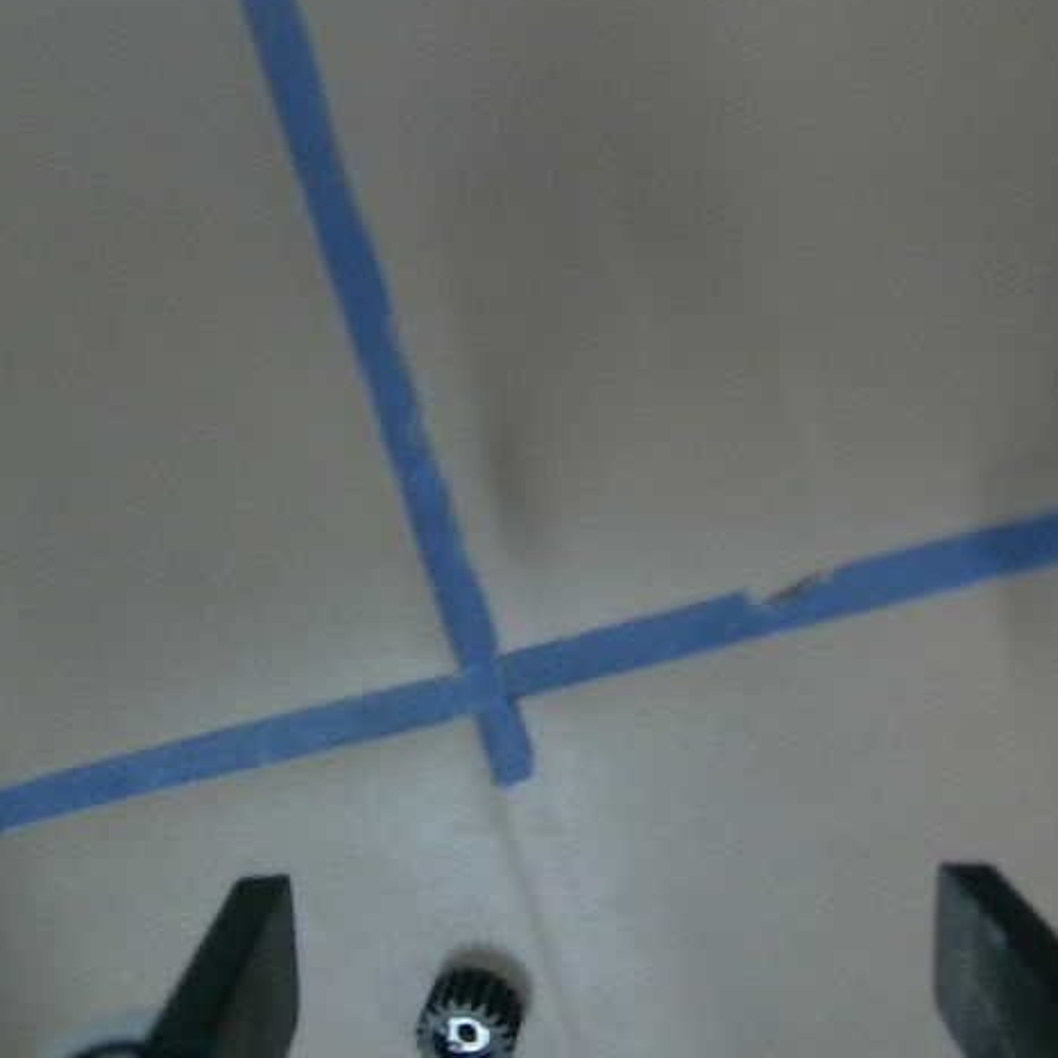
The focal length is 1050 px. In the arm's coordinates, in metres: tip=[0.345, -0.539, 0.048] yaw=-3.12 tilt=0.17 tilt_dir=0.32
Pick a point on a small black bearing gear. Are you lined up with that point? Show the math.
Small black bearing gear: at (472, 1013)
Going straight down, the gripper lands at: (632, 754)
Offset right in the picture ≈ -0.034 m
Offset up in the picture ≈ -0.058 m
Picture right, in the arm's axes = (cos(yaw), sin(yaw)) = (cos(-3.12), sin(-3.12)) = (-1.000, -0.022)
Picture up, in the arm's axes = (-sin(yaw), cos(yaw)) = (0.022, -1.000)
Move = offset right × picture right + offset up × picture up = -0.034 × (-1.000, -0.022) + (-0.058) × (0.022, -1.000) = (0.033, 0.059) m
New position = tip + move = (0.345, -0.539) + (0.033, 0.059) = (0.378, -0.480) m
Distance to move = √(0.033² + 0.059²) = 0.068 m
Lined up (within 0.02 m)? 0.068 ≥ 0.02, so no
